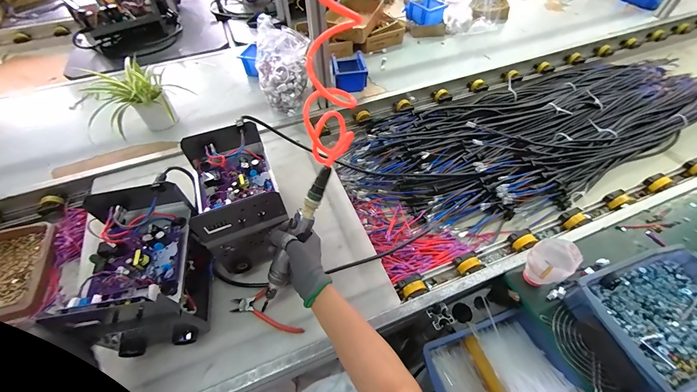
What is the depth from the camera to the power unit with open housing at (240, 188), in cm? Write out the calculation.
Opposite edges: (203, 132), (250, 269)
Physical span across the line of sight ≈ 29.7 cm
Span in the image = √((250 - 203)² + (269 - 132)²) = 145 px
Focal length ≈ 290 px
Depth = focal length × physical span / span in the image = 290 × 29.7 / 145 = 59.4 cm
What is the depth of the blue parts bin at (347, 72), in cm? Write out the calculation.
Opposite edges: (357, 51), (357, 92)
Physical span across the line of sight ≈ 13.4 cm
Span in the image = 92 - 51 = 41 px
Depth = focal length × physical span / span in the image = 290 × 13.4 / 41 = 94.8 cm
